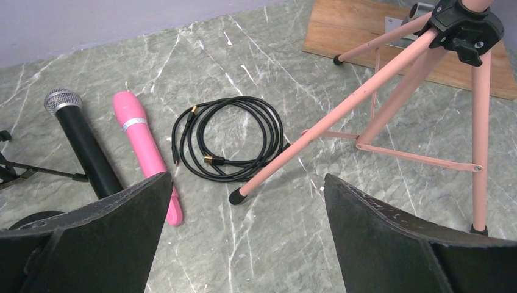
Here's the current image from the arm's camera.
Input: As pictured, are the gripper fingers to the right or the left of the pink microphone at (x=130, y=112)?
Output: Right.
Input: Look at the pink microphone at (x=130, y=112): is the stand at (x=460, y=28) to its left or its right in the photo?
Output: Right.
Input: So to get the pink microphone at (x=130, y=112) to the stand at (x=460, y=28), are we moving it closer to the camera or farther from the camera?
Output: Closer.
